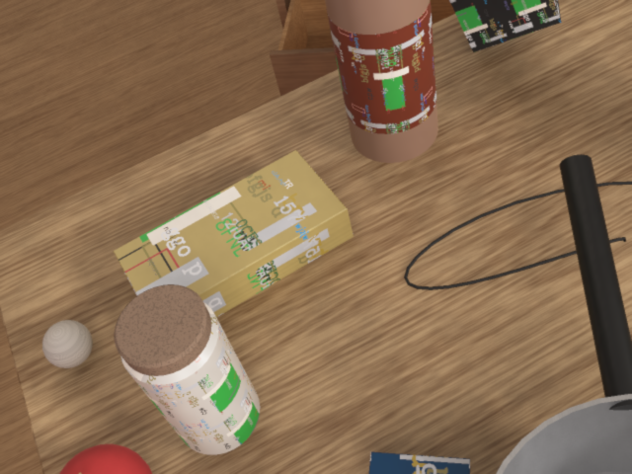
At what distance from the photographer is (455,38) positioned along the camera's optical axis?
0.832 metres

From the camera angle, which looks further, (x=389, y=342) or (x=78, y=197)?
(x=78, y=197)

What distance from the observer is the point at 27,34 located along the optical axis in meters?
2.379

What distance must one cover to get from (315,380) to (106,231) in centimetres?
27.7

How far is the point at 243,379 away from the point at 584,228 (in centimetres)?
26.1

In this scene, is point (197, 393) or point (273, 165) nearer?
point (197, 393)

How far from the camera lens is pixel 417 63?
0.652 metres

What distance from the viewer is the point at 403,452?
1.842 feet

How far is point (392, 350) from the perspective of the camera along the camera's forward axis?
0.614 meters

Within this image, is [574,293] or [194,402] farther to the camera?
[574,293]

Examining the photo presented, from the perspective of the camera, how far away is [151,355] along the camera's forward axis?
0.476m

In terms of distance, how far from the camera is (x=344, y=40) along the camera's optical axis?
2.089 feet

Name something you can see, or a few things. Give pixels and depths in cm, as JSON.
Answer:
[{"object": "box", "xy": [241, 236], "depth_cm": 65.9}, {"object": "jar", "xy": [188, 368], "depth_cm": 48.5}, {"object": "ball", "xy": [67, 344], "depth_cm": 62.9}]

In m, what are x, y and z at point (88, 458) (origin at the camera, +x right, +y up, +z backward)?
(-0.160, -0.156, -0.532)

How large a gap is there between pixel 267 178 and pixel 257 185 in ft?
0.038

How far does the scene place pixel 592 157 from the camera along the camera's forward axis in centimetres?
69.8

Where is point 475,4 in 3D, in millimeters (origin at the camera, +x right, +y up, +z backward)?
(160, 233, -759)
